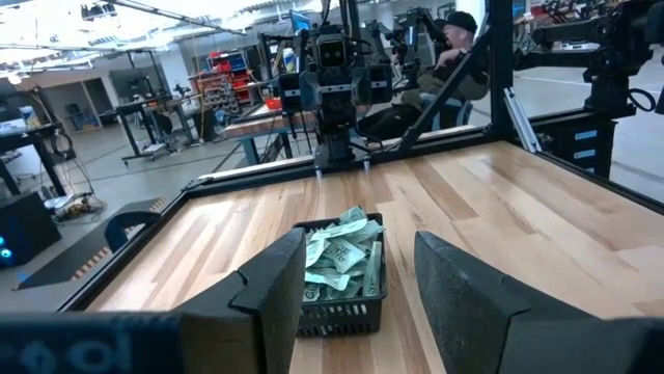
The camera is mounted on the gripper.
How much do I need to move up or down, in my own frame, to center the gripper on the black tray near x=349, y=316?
151 mm down.
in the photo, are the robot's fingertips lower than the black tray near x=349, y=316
No.
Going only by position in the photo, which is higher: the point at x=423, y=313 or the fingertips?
The fingertips.
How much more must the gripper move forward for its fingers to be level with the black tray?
Approx. 145 mm.
